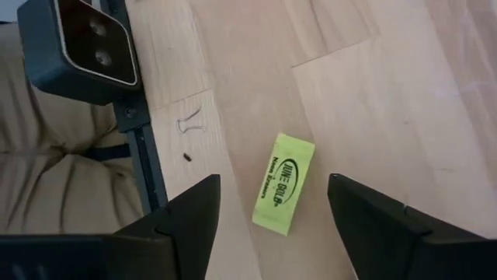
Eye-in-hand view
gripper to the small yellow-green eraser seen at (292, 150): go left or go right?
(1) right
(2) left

1

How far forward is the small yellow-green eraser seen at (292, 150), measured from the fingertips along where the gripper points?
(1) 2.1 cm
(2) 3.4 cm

1

